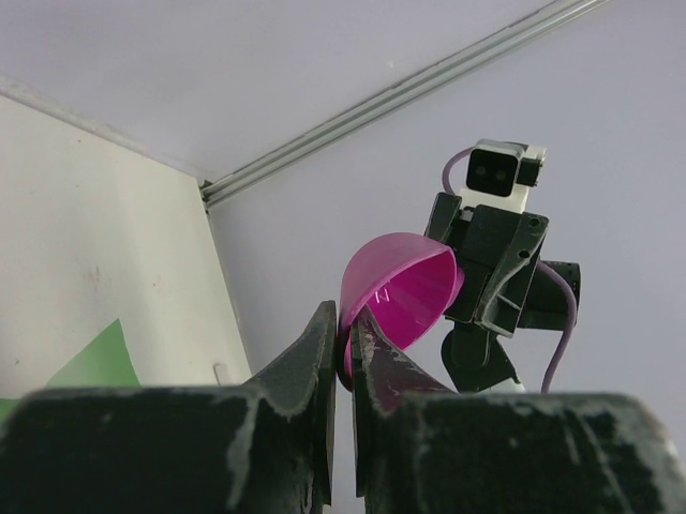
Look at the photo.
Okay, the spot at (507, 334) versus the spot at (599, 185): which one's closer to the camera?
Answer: Of the spot at (507, 334) and the spot at (599, 185), the shallower in depth is the spot at (507, 334).
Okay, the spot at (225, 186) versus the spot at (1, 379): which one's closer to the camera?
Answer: Of the spot at (225, 186) and the spot at (1, 379), the shallower in depth is the spot at (1, 379).
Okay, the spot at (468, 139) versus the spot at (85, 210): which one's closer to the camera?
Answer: Of the spot at (468, 139) and the spot at (85, 210), the shallower in depth is the spot at (85, 210).
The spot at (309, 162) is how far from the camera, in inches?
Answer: The range from the camera to the spot at (309, 162) is 33.5 inches.
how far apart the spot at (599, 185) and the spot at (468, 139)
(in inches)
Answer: distance from the spot at (599, 185) to the spot at (468, 139) is roughly 9.2 inches
